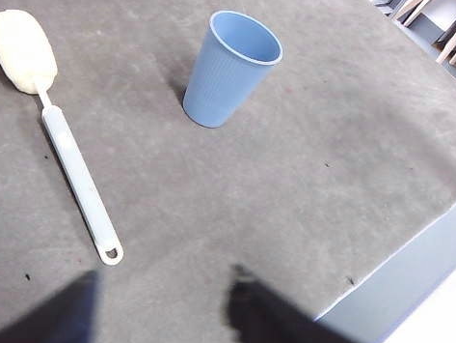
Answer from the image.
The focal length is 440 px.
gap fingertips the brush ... 27.6 centimetres
